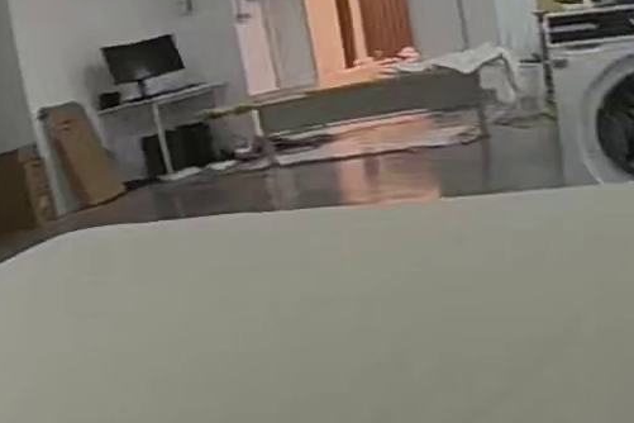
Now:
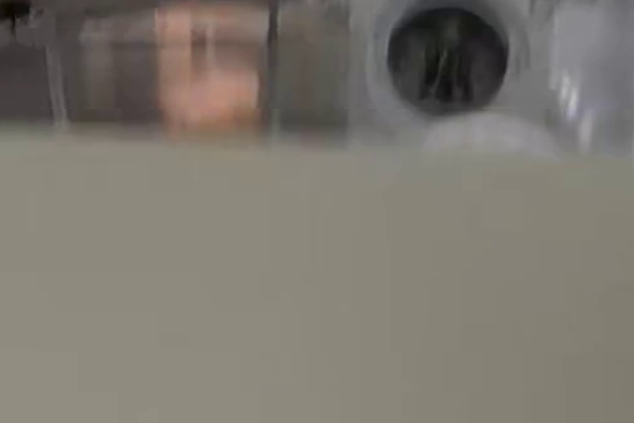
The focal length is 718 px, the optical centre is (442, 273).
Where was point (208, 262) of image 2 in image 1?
[548, 268]
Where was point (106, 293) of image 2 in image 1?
[468, 296]
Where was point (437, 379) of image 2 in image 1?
out of view
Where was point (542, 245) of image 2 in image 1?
out of view
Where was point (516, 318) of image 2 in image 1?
out of view
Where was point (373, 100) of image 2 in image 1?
[587, 178]
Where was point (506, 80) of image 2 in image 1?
out of view
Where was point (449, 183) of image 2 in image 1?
out of view
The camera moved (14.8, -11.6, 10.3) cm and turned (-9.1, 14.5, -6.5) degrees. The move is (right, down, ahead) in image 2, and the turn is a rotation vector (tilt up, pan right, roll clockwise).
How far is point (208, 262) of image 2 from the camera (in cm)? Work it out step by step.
Same point in image 1: (548, 268)
Lens distortion: too large to triangulate
Depth by eye ≈ 65.7 cm
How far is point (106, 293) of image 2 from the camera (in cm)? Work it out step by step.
Same point in image 1: (468, 296)
Lens distortion: too large to triangulate
Depth by eye ≈ 59.7 cm
